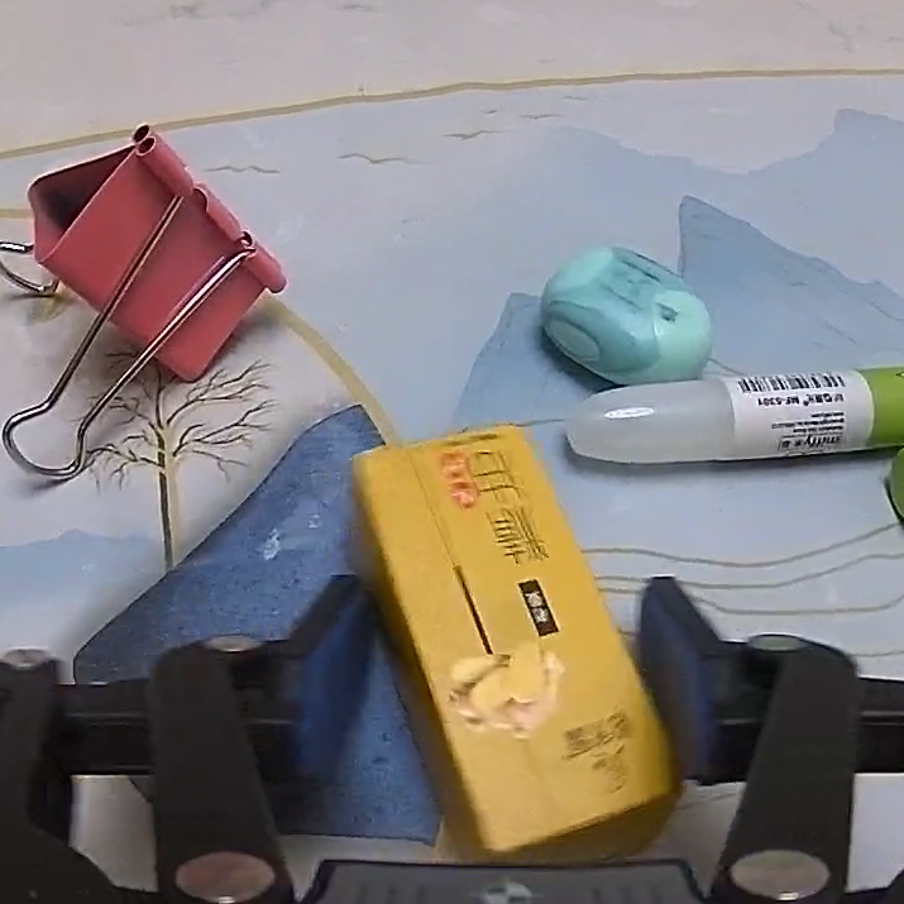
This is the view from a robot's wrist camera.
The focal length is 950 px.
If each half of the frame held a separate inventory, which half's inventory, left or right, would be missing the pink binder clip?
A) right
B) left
A)
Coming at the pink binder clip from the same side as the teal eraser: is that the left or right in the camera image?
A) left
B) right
B)
